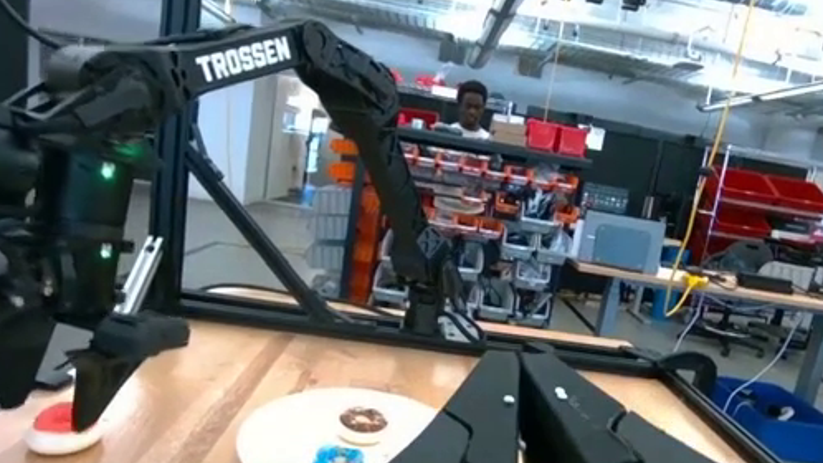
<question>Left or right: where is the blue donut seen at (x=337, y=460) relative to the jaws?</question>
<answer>left</answer>
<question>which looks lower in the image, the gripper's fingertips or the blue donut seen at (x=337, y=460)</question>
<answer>the blue donut seen at (x=337, y=460)</answer>
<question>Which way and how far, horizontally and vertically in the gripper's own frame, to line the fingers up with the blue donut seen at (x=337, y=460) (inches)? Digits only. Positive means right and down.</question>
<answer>-4.4, 9.2</answer>
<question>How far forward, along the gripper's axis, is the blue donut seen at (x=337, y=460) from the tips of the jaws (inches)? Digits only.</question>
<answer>9.8</answer>
